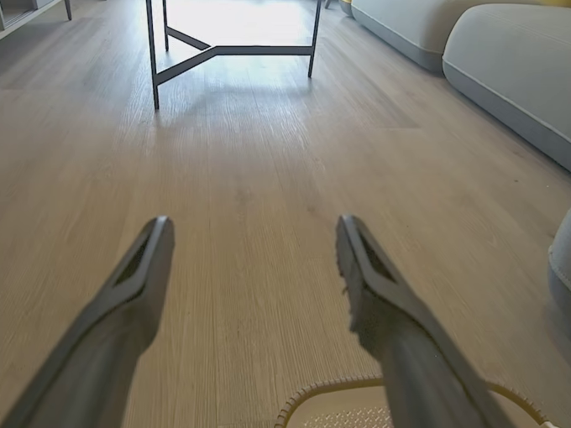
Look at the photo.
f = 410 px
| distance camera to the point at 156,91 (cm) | 131.1 |
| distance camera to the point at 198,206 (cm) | 95.8 |
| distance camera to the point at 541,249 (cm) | 92.3 |
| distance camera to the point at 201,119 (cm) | 130.1 |
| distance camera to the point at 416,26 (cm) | 180.0 |
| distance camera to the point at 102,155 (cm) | 109.6 |
